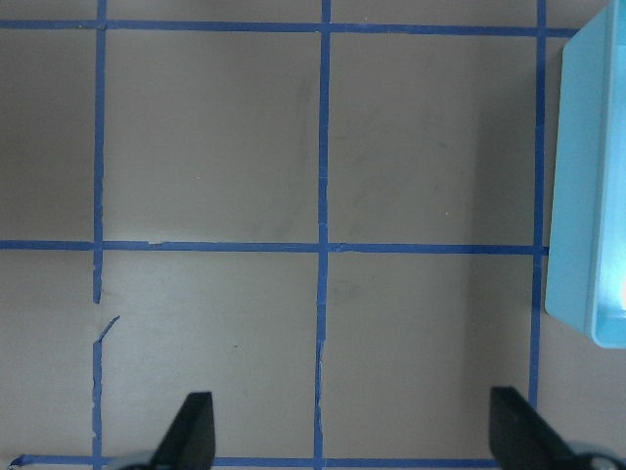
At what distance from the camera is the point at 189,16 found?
49.4 centimetres

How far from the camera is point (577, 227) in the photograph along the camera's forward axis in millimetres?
450

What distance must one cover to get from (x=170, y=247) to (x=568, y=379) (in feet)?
1.537

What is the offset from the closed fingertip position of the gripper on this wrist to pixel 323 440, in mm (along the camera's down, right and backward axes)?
(171, -3, -348)

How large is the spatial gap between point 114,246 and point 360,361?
0.300m

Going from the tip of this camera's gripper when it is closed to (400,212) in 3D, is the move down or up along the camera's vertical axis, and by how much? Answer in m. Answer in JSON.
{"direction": "up", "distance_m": 0.082}

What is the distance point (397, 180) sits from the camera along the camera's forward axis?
0.501 m

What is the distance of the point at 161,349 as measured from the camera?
0.504 meters

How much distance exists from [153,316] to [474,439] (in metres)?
0.385

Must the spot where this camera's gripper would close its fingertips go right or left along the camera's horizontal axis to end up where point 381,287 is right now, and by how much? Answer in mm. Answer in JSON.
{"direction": "right", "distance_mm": 62}

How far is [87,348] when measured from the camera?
1.652 ft

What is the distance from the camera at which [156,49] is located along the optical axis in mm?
495

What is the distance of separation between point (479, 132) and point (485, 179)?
52mm

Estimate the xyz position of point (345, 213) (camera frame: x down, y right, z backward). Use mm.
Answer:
(-23, 34, -502)

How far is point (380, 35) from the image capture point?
1.629 ft

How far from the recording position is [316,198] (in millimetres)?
501

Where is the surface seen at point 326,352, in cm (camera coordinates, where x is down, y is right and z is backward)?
(13.0, 1.2, -50.6)

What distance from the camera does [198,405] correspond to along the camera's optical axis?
0.133 metres

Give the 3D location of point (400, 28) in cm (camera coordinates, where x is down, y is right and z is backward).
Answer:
(-22.5, 9.3, -49.7)

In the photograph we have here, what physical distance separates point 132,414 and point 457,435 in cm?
36.4

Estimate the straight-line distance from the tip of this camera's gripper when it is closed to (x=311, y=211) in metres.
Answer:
0.352

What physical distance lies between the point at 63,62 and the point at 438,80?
1.347 ft
